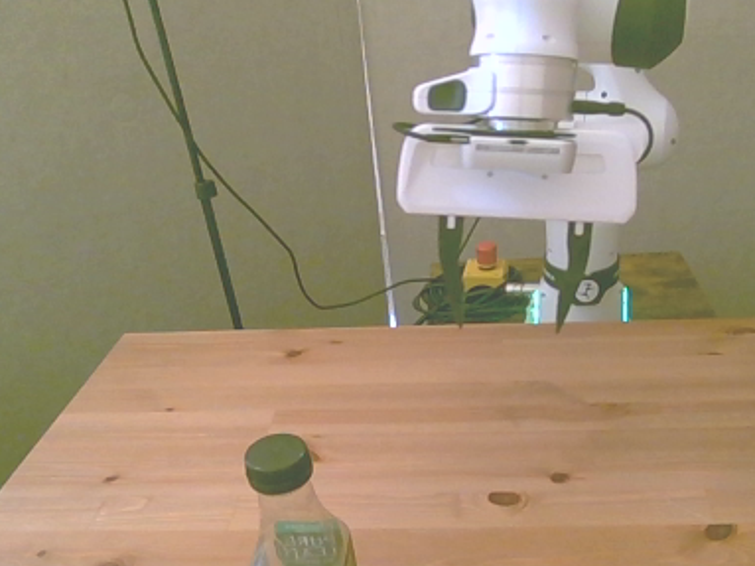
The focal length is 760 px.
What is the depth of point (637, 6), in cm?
61.9
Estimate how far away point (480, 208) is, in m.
0.638
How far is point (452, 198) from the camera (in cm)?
63.7
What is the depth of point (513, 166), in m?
0.627
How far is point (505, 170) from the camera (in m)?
0.626
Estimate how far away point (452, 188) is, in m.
0.634
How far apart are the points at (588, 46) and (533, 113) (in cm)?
11.4
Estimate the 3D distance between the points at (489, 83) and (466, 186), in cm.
8.4
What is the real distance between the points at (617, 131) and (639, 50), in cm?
8.8
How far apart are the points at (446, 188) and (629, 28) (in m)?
0.200
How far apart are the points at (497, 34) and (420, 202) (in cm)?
14.3
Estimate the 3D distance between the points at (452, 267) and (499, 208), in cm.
6.6
